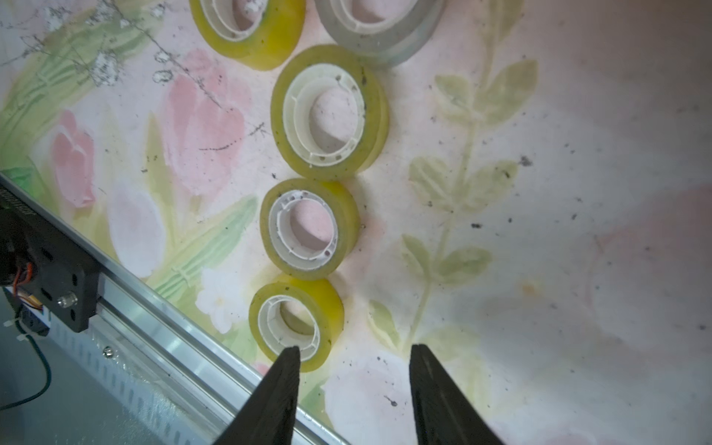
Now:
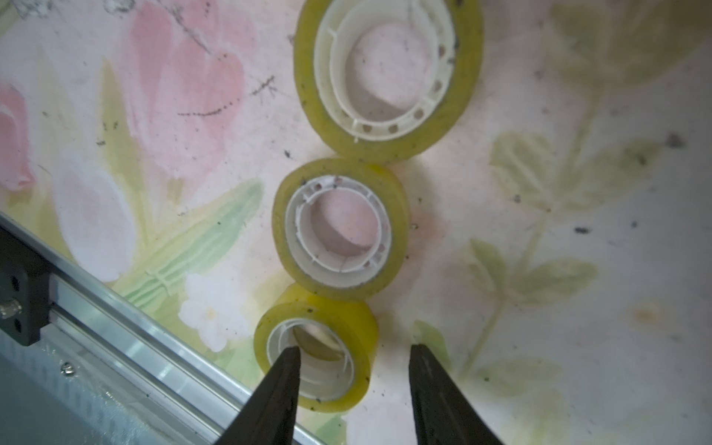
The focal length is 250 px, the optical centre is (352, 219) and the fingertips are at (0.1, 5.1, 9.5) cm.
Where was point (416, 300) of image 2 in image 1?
[369, 283]
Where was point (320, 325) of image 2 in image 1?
[295, 300]
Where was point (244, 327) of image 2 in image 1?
[244, 311]
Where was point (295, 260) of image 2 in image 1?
[276, 251]
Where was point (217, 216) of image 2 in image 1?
[225, 223]
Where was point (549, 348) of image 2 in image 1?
[467, 318]
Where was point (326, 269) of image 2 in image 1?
[298, 258]
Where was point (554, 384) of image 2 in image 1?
[475, 349]
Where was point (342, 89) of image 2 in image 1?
[305, 132]
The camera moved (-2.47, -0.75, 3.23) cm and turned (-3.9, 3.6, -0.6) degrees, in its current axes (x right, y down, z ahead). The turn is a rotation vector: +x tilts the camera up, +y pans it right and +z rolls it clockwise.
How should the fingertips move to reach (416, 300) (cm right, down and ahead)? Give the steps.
In image 1: (369, 283)
Lens distortion: small
Corrected for the turn = (369, 283) rotated by (3.9, -3.6, 0.6) degrees = (353, 265)
Shift in x = 353 - 416 = -63 px
Pixels from centre = 353 - 352 = 1 px
Depth = (focal length * move right - pixels from centre * move ahead) / shift = (250 * (-2.47) - 1 * 3.23) / (-63) = (-617.5 - 3.23) / (-63) = -620.73 / (-63) = 9.9 cm
Right of the camera: about 2.5 cm
Down from the camera: about 3.0 cm
Offset = (right, down, depth) - fingertips = (2.5, 3.0, 9.9) - (0.1, 5.1, 9.5) = (2.4, -2.1, 0.4) cm
Between the fingers? maybe
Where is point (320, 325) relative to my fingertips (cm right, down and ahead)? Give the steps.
In image 1: (295, 300)
Lens distortion: small
Corrected for the turn = (295, 300) rotated by (3.9, -3.6, 0.6) degrees = (279, 282)
Shift in y = 282 - 325 = -43 px
Pixels from centre = 282 - 219 = 63 px
Depth = (focal length * move down - pixels from centre * move ahead) / shift = (250 * (-0.75) - 63 * 3.23) / (-43) = (-187.5 - 203.49) / (-43) = -390.99 / (-43) = 9.1 cm
Right of the camera: about -1.1 cm
Down from the camera: about 3.6 cm
Offset = (right, down, depth) - fingertips = (-1.1, 3.6, 9.1) - (0.1, 5.1, 9.5) = (-1.2, -1.5, -0.4) cm
Between the fingers? maybe
